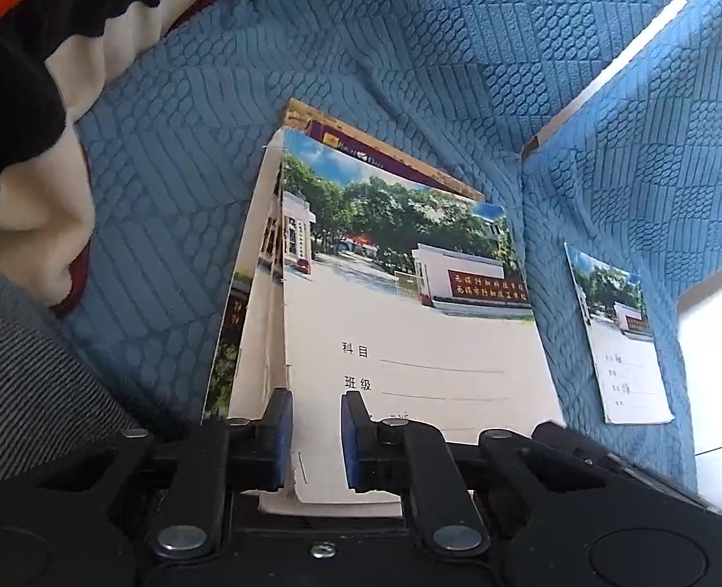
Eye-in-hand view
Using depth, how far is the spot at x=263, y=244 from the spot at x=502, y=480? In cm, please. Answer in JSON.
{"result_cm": 17.0}

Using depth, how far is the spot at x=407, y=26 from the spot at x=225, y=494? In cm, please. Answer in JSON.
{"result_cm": 45.7}

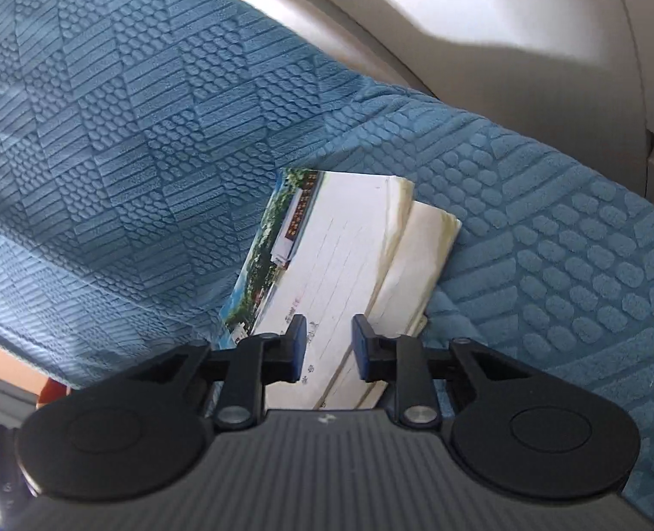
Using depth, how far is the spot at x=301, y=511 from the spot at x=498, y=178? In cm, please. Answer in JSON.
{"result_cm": 15.6}

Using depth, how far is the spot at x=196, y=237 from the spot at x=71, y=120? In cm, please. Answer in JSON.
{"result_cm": 18.3}

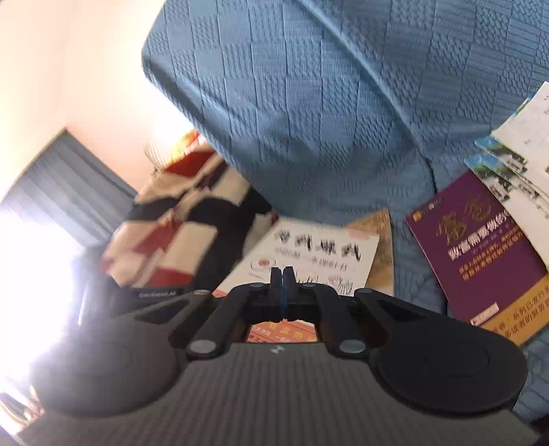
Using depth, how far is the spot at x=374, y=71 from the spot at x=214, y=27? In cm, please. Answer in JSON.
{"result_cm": 28.2}

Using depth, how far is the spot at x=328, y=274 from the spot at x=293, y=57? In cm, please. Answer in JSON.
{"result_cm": 33.2}

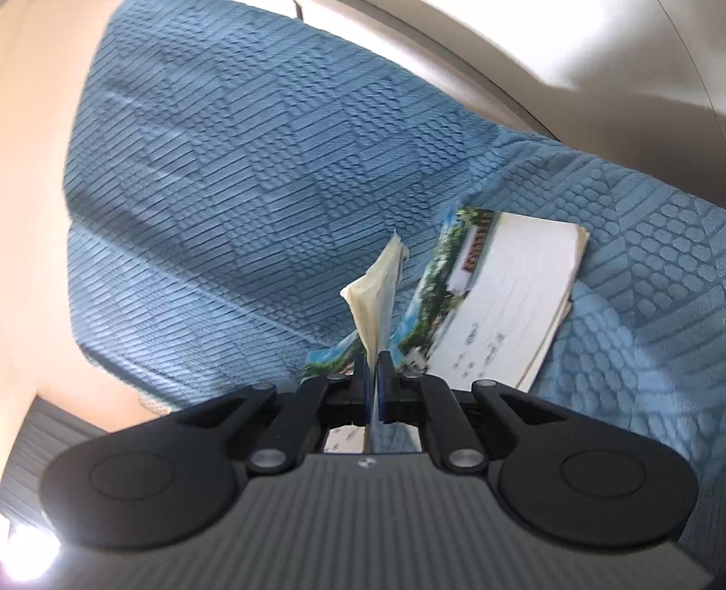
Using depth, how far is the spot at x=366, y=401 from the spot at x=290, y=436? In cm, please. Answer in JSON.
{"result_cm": 3.2}

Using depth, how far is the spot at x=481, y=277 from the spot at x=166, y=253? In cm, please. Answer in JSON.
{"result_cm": 36.7}

